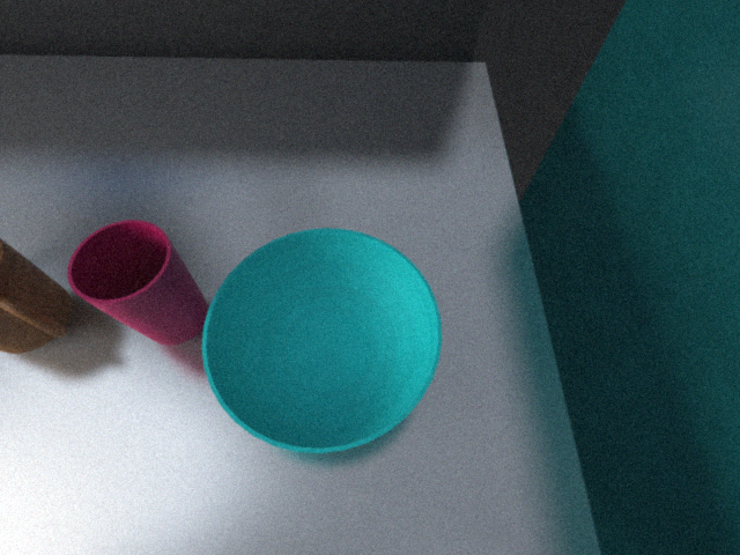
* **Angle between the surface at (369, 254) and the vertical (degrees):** 24
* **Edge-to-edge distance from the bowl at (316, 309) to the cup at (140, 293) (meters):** 0.024
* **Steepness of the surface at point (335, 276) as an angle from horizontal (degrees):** 46
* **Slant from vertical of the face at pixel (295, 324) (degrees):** 80
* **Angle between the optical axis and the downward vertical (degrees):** 29
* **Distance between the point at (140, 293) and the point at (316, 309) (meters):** 0.148
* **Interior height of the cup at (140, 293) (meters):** 0.095
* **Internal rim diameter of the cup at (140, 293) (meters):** 0.065
